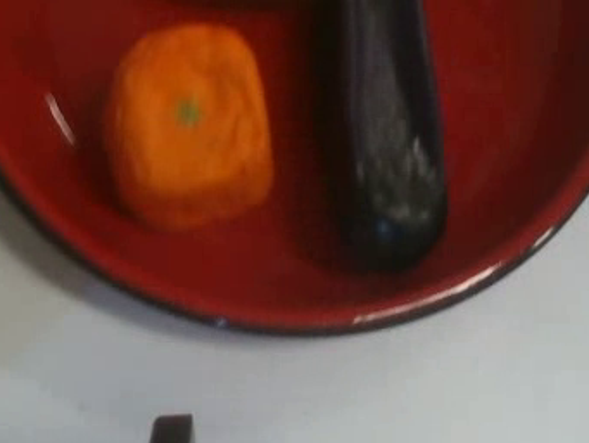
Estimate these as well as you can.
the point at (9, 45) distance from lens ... 35.7 cm
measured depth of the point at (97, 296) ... 35.7 cm
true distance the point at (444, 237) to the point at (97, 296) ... 12.3 cm
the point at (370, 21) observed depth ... 35.5 cm
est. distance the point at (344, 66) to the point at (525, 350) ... 12.2 cm
